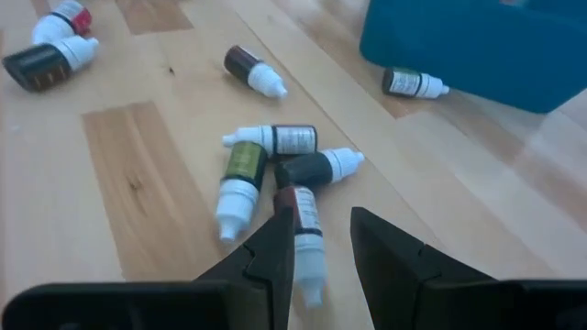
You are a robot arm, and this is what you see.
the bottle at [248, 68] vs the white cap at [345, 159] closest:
The white cap.
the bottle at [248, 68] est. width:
1.7 cm.
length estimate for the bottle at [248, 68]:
4.8 cm.
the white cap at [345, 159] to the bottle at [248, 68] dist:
8.7 cm.
